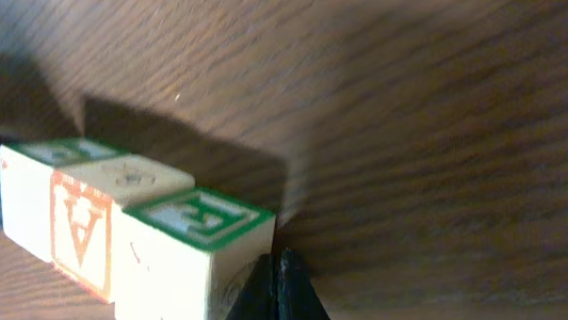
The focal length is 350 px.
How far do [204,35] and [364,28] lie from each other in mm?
47

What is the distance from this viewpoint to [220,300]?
8.0 cm

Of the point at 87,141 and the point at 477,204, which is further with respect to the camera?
the point at 87,141

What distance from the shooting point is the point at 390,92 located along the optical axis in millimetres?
77

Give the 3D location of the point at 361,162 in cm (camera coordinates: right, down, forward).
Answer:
(1.8, 0.1, 8.3)

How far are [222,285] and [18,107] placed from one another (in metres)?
0.141

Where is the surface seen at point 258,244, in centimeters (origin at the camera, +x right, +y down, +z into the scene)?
(-0.7, 2.2, 9.0)

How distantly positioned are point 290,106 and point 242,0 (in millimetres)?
31

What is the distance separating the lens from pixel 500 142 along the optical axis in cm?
6.9

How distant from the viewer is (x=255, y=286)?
0.073 m

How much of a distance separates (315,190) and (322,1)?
0.151 feet

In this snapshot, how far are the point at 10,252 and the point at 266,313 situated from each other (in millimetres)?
184

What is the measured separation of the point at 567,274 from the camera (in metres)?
0.067

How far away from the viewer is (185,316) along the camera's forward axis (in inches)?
3.12

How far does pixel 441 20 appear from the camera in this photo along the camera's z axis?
0.071m

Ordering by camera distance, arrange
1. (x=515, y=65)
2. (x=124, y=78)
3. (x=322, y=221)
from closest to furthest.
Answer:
(x=515, y=65)
(x=322, y=221)
(x=124, y=78)

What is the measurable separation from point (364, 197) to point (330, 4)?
0.046m

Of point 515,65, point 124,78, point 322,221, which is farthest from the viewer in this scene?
point 124,78

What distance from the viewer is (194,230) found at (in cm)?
8.1

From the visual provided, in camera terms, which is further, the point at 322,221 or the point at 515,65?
the point at 322,221

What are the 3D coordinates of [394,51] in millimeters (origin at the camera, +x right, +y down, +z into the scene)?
(24, -24, 76)

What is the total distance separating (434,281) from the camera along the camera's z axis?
7.9 cm

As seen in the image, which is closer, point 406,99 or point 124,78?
point 406,99
